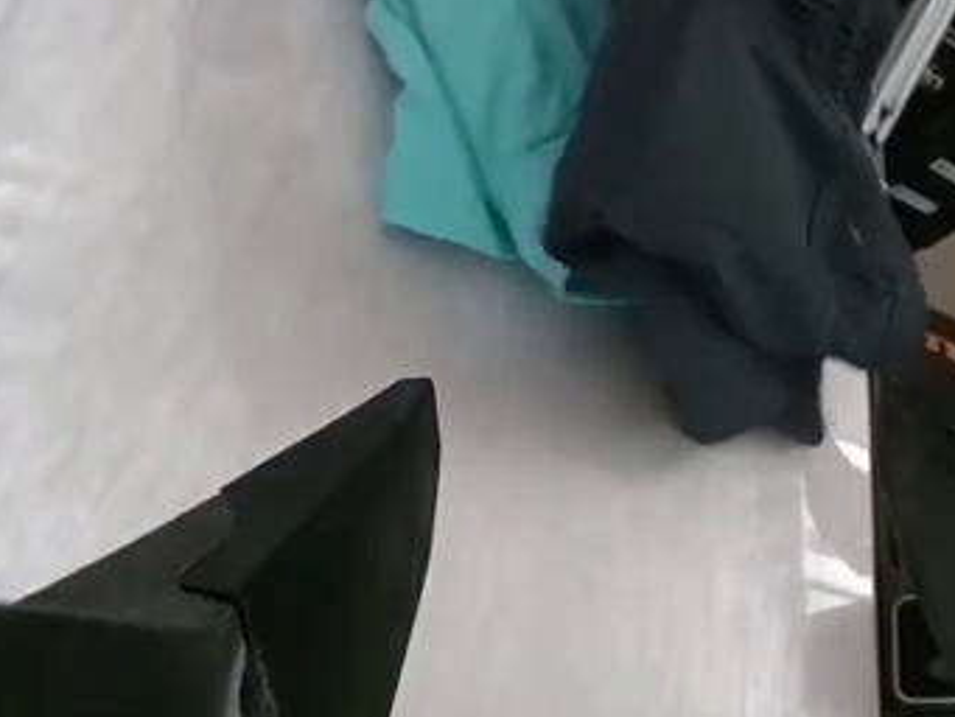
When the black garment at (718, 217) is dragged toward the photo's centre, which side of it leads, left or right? left
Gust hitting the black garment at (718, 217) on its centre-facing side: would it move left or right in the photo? right
